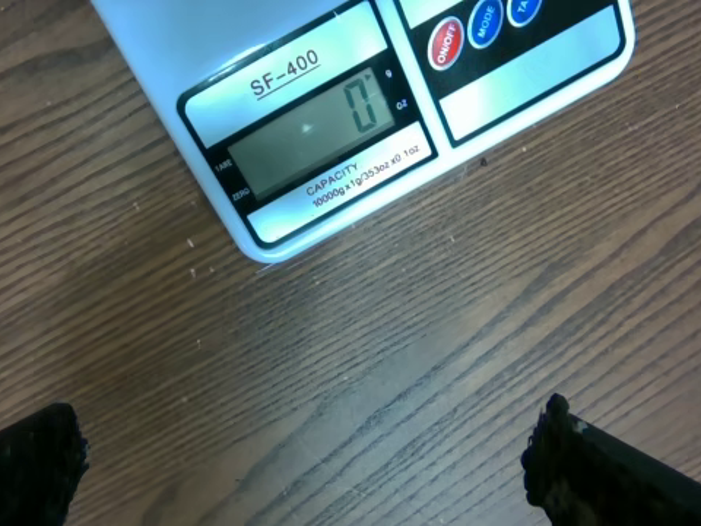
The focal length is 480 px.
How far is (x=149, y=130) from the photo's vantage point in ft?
0.52

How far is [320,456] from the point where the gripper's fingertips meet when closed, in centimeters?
11.1

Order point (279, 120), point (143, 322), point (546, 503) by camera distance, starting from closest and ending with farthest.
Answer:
point (546, 503) → point (279, 120) → point (143, 322)

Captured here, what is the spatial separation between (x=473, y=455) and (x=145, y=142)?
0.18 m

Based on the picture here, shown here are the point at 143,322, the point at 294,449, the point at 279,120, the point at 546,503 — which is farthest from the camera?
the point at 294,449

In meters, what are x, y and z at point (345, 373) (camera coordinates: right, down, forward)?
(-0.002, 0.044, 0.190)

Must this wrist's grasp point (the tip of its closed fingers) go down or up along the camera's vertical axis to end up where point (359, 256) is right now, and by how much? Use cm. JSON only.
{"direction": "up", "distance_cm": 3.6}

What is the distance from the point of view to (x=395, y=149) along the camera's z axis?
15.8 cm

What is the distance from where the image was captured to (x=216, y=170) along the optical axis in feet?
0.48

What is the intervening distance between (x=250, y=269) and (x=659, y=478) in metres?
0.14

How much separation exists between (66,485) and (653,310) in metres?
0.22

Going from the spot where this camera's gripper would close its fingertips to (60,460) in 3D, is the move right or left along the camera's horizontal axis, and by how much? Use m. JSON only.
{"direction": "left", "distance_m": 0.046}

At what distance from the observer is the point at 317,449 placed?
0.640 feet

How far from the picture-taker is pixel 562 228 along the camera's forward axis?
0.19 m

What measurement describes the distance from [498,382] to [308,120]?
0.13 m

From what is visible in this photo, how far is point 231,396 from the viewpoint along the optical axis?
0.18 m

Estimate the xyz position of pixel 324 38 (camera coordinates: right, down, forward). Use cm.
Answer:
(-0.8, -6.8, 14.2)

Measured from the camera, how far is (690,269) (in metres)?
0.21

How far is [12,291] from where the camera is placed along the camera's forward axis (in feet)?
0.53

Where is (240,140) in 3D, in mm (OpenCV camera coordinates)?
(-34, -38, 146)

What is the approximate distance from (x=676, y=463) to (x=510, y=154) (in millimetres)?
168

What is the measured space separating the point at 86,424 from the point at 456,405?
0.487 ft

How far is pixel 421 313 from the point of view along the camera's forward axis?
0.19 metres

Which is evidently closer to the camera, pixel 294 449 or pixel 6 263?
pixel 6 263

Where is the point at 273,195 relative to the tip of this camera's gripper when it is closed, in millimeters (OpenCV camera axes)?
(-17, -56, 58)

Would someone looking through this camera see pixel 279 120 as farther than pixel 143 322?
No

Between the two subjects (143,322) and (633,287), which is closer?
(143,322)
